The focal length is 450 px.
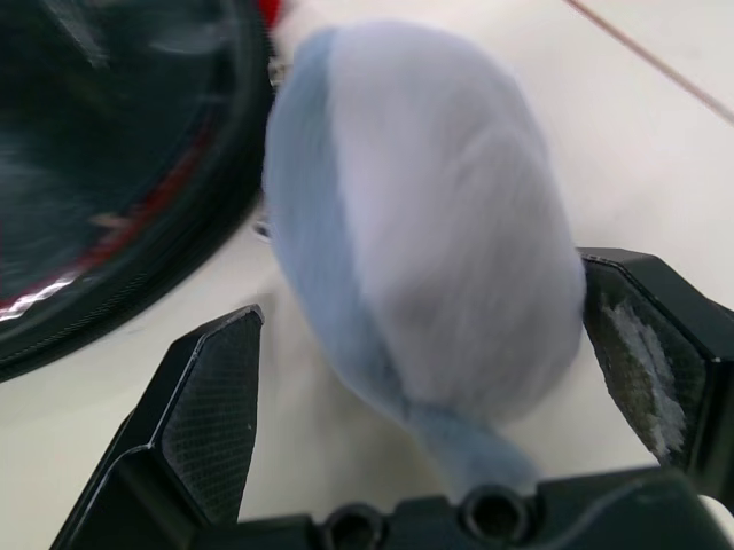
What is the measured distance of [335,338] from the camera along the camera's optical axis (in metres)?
0.08

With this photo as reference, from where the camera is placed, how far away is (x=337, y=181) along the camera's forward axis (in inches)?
2.93

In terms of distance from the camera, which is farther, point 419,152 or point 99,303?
point 99,303

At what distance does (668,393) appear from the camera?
66mm

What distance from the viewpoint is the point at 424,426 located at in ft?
0.25

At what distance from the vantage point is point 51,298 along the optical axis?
0.11m

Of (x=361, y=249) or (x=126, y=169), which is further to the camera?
(x=126, y=169)

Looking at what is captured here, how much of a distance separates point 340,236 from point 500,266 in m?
0.03

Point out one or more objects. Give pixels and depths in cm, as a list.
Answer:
- pale blue plush charm (426, 229): 7.2 cm

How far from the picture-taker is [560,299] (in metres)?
0.08

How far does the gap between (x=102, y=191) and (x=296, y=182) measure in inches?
2.60

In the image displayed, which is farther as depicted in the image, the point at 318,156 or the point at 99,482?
the point at 318,156

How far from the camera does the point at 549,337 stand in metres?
0.08

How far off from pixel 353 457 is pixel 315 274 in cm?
4.4

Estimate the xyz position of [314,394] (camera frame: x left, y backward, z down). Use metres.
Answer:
(0.010, -0.101, 0.027)

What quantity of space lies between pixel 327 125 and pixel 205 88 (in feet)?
0.22

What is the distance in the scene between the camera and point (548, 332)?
8.0 cm

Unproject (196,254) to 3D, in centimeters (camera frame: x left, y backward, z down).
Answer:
(4.6, -12.6, -0.6)
